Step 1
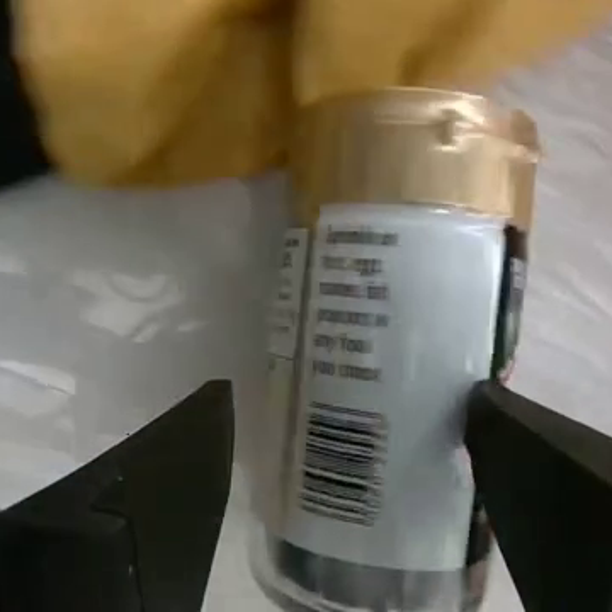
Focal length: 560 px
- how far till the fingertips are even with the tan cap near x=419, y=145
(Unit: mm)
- 19 mm.
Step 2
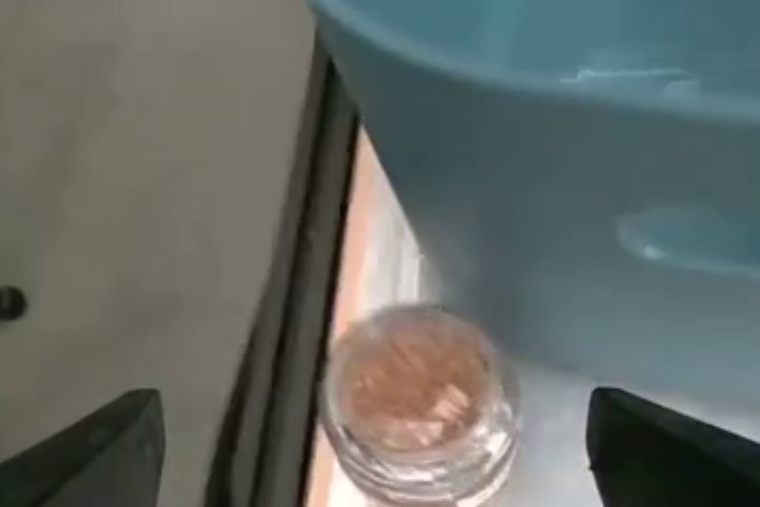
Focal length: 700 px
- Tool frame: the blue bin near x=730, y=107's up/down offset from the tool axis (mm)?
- 49 mm up.
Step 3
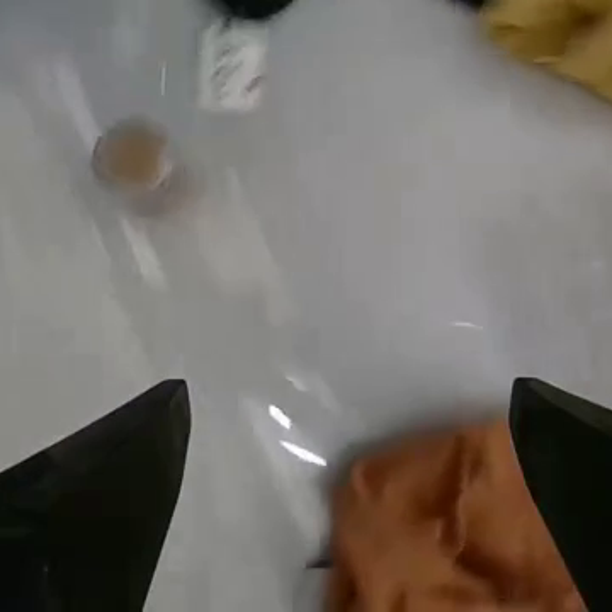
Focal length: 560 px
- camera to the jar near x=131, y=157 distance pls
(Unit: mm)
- 310 mm.
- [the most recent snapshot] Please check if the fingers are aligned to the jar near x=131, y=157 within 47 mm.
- No.
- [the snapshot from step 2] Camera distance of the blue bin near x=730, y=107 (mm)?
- 76 mm.
